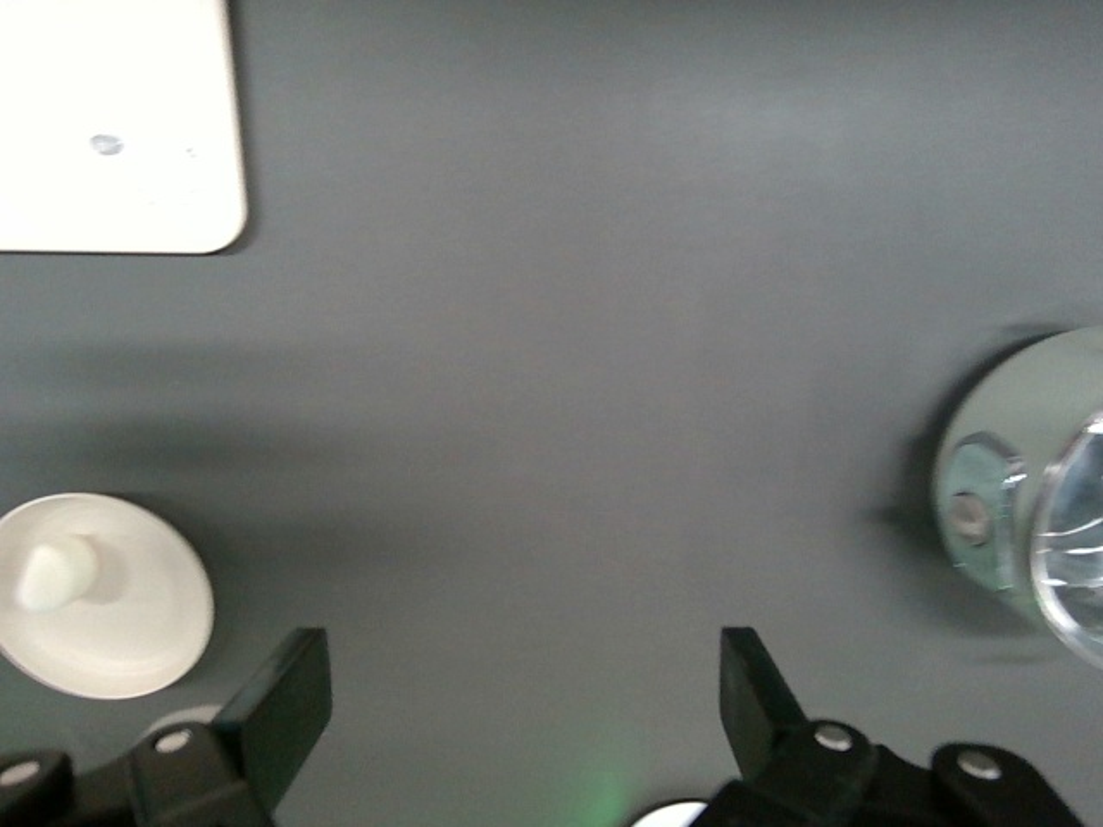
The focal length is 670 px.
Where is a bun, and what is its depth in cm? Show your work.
Location: (49, 571)
Edge pixels: (46, 543), (63, 606)
Size in the image = sqrt((63 - 46)^2 + (606 - 543)^2) = 65 px
True size: about 5.4 cm
Depth = focal length * true size / size in the image = 670 * 5.4 / 65 = 55.7 cm
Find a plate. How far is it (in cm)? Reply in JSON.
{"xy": [130, 621], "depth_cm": 59.9}
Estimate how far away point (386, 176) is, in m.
0.52
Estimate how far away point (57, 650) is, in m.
0.60
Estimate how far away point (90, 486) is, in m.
0.58
